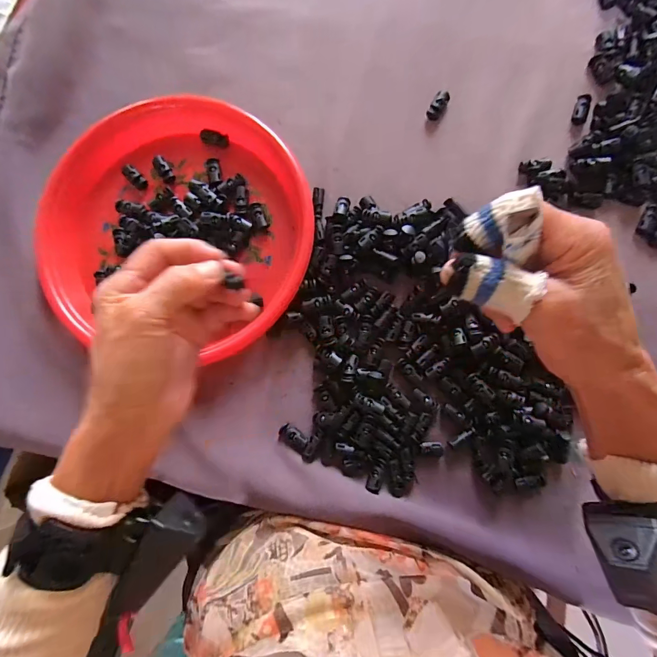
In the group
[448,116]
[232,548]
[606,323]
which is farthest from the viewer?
[448,116]

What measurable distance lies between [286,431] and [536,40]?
0.472 metres

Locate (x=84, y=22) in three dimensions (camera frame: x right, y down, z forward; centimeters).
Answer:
(-25.4, -31.7, 38.8)

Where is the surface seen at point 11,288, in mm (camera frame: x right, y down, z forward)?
(-322, -40, 381)

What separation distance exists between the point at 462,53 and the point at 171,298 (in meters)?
0.401

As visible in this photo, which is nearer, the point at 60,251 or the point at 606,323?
the point at 606,323

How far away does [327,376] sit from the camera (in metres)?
0.342

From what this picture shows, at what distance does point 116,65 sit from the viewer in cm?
39.9

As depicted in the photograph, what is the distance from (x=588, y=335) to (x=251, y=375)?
0.898ft

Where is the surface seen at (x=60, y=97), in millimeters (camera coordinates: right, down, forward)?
(-279, -240, 390)

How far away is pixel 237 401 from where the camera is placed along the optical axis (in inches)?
13.90

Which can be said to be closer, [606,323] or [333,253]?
[606,323]

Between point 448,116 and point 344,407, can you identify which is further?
point 448,116

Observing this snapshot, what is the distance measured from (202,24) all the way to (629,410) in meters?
0.524

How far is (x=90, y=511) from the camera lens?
8.08 inches

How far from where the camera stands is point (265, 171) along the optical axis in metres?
0.376

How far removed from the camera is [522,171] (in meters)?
0.363

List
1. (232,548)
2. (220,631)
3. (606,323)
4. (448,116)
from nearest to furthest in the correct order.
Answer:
(606,323) → (220,631) → (232,548) → (448,116)

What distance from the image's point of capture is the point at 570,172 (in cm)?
35.9

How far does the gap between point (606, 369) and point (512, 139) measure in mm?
279

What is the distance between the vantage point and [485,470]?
0.329 meters

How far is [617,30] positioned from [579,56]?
0.137 feet

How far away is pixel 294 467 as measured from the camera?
338mm
